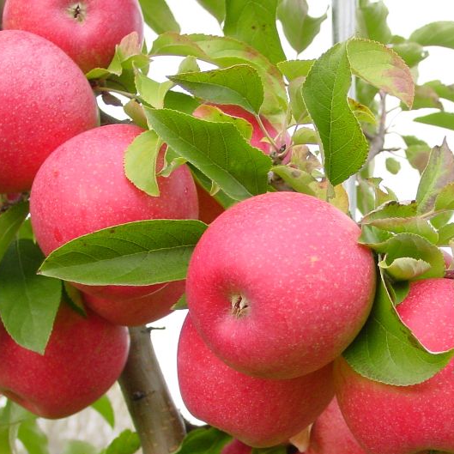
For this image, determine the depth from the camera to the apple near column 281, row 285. 52.1 cm
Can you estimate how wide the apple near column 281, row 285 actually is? 8.0 cm
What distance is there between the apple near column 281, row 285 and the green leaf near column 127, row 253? 7.9 cm
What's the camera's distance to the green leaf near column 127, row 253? 56.3 cm
